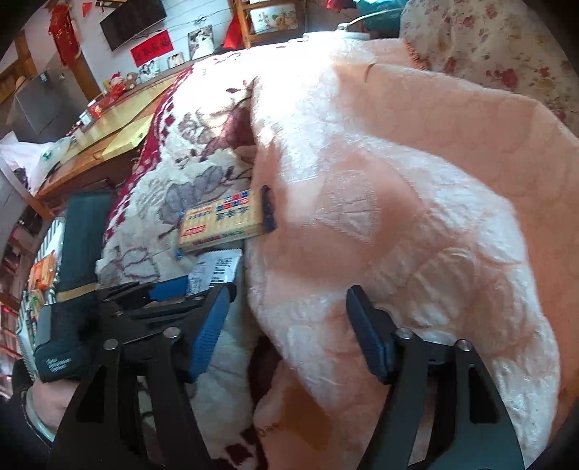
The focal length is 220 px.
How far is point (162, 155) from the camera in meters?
0.396

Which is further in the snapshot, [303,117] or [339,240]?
[303,117]

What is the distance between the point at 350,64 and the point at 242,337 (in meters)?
0.381

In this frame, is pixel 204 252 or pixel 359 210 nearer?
pixel 359 210

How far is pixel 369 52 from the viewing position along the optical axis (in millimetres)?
279

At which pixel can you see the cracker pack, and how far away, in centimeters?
(223, 224), 22.8 centimeters

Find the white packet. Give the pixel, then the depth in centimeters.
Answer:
(215, 271), 19.7 centimeters

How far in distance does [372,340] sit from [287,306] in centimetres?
7.2

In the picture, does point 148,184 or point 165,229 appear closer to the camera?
point 165,229

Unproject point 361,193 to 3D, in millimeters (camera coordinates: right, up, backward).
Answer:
(46, 27, -130)

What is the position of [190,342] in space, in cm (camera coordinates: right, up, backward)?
(-3.5, -3.9, -6.9)

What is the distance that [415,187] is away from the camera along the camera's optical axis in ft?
0.349

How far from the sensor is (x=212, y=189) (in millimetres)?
308

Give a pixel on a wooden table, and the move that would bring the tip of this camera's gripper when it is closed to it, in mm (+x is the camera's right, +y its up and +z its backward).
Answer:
(109,134), offset (-671, 422, -442)

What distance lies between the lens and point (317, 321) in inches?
4.72

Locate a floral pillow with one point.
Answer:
[489,47]

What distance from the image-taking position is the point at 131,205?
316mm

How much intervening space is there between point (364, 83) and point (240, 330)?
0.324m

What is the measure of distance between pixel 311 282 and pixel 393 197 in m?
0.071

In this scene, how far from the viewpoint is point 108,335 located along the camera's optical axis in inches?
3.32

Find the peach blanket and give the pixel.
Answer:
(398, 217)

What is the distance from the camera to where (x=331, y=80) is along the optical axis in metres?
0.265
